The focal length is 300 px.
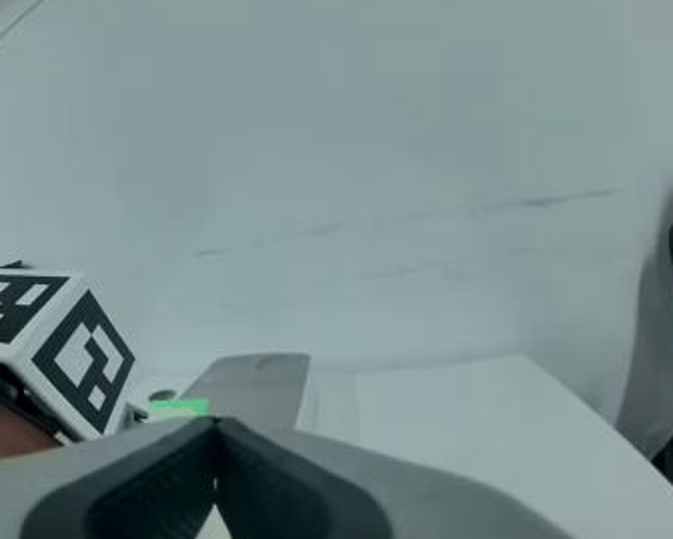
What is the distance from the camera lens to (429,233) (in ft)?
2.180

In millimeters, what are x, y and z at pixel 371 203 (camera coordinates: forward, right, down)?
(655, 76, -137)

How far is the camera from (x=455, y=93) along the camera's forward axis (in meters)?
0.634

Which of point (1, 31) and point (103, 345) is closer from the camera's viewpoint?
point (103, 345)

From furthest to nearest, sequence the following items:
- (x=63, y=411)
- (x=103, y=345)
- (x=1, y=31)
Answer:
(x=1, y=31), (x=103, y=345), (x=63, y=411)

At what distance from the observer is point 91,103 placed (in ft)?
1.955

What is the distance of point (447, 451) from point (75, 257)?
97.9 cm

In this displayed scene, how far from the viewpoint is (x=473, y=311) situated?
684 mm

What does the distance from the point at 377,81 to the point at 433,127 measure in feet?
0.502

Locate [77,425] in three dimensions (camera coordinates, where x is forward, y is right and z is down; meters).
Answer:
(0.083, -0.099, 0.067)

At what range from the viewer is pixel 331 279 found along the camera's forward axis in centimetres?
66.9

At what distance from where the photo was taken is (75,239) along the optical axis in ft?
2.100

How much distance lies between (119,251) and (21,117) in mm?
683

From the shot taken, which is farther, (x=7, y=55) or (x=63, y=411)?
(x=7, y=55)

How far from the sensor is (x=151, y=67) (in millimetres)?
595

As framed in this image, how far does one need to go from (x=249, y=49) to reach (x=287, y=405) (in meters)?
0.752

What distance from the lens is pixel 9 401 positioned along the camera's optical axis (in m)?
0.074

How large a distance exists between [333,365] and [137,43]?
3.251ft

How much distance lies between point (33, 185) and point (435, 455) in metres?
1.229

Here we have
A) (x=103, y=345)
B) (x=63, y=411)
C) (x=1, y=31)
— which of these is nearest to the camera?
(x=63, y=411)

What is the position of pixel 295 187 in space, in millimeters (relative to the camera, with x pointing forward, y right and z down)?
(646, -82, -178)

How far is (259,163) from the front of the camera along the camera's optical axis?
637 mm

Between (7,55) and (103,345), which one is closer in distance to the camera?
(103,345)
